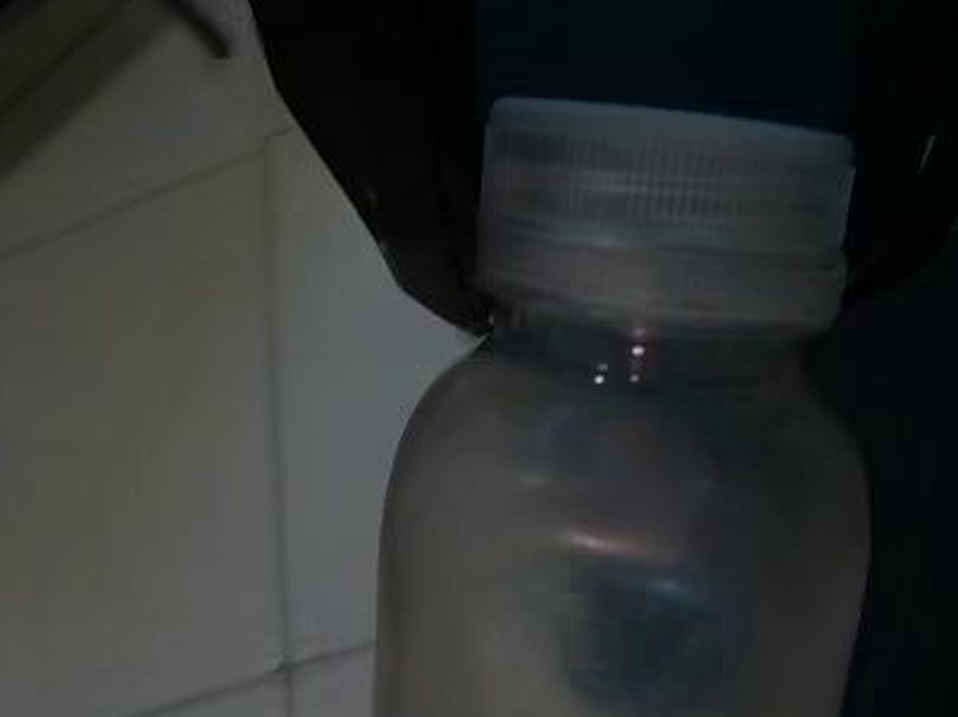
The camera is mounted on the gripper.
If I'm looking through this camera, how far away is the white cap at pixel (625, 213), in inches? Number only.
3.0

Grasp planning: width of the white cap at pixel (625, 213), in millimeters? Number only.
17

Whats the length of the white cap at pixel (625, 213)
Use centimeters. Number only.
3.1

